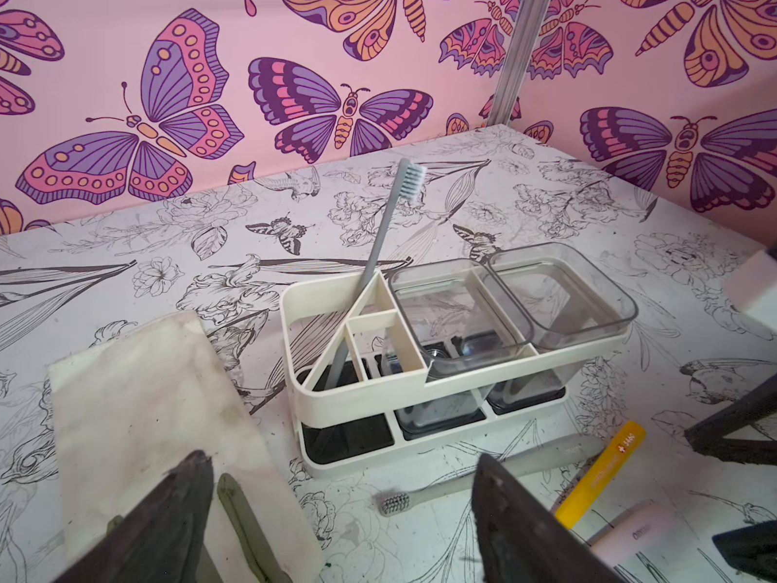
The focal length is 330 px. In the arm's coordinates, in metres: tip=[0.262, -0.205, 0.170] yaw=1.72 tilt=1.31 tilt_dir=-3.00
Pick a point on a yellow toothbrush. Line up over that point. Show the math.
Yellow toothbrush: at (631, 436)
Where the gripper would land: (336, 579)
Error right in the image ≈ 0.232 m
Error up in the image ≈ 0.079 m
Image right, in the arm's axes = (cos(yaw), sin(yaw)) = (cos(1.72), sin(1.72)) = (-0.149, 0.989)
Image up, in the arm's axes = (-sin(yaw), cos(yaw)) = (-0.989, -0.149)
Move = error right · image right + error up · image up = 0.232 · (-0.149, 0.989) + 0.079 · (-0.989, -0.149) = (-0.113, 0.218) m
Target = tip + move = (0.262, -0.205) + (-0.113, 0.218) = (0.149, 0.013) m
Length of the move = √((-0.113)² + 0.218²) = 0.246 m
Lined up before the move (within 0.02 m)? 0.246 ≥ 0.02, so no
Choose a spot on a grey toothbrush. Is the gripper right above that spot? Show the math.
Grey toothbrush: at (569, 450)
Where the gripper would land: (336, 579)
Error right in the image ≈ 0.177 m
Error up in the image ≈ 0.068 m
Image right, in the arm's axes = (cos(yaw), sin(yaw)) = (cos(1.72), sin(1.72)) = (-0.149, 0.989)
Image up, in the arm's axes = (-sin(yaw), cos(yaw)) = (-0.989, -0.149)
Move = error right · image right + error up · image up = 0.177 · (-0.149, 0.989) + 0.068 · (-0.989, -0.149) = (-0.094, 0.165) m
Target = tip + move = (0.262, -0.205) + (-0.094, 0.165) = (0.168, -0.040) m
Length of the move = √((-0.094)² + 0.165²) = 0.190 m
Lined up (within 0.02 m)? 0.190 ≥ 0.02, so no
